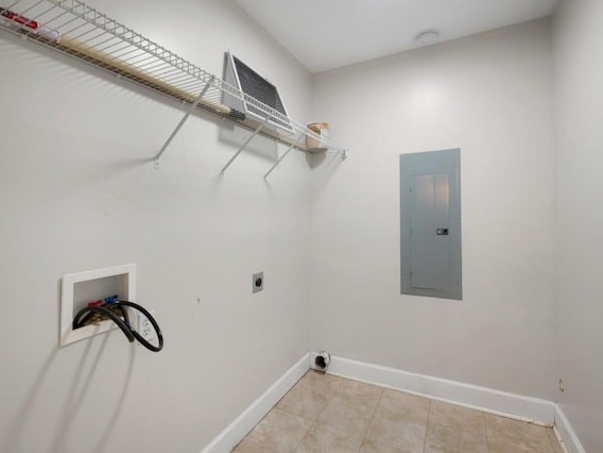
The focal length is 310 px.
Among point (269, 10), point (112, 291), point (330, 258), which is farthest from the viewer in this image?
point (330, 258)

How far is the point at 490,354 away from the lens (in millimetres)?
2132

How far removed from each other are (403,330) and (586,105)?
1.69m

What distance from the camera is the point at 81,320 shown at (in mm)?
1020

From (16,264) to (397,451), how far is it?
6.43 ft

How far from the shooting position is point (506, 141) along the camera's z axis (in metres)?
2.09

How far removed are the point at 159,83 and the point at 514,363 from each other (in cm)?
256

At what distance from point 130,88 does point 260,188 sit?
3.11 feet

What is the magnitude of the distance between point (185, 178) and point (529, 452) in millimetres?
2328

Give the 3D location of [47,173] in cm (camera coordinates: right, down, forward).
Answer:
(-78, -16, 94)

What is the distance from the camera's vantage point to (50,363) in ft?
3.12

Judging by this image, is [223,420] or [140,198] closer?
[140,198]

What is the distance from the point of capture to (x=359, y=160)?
98.6 inches

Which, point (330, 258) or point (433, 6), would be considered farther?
point (330, 258)

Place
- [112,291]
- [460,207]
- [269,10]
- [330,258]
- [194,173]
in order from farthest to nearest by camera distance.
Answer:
[330,258]
[460,207]
[269,10]
[194,173]
[112,291]

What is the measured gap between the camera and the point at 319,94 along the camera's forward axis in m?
2.67

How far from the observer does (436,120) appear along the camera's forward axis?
226cm

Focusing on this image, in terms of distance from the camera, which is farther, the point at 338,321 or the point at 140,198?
the point at 338,321

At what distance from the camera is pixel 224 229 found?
1.69m

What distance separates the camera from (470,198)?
2.18 meters

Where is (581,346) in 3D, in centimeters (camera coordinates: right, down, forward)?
(141, 60, 164)

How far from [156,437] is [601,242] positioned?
2.08 meters

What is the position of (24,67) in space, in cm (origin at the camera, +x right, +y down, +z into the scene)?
(-81, -46, 89)
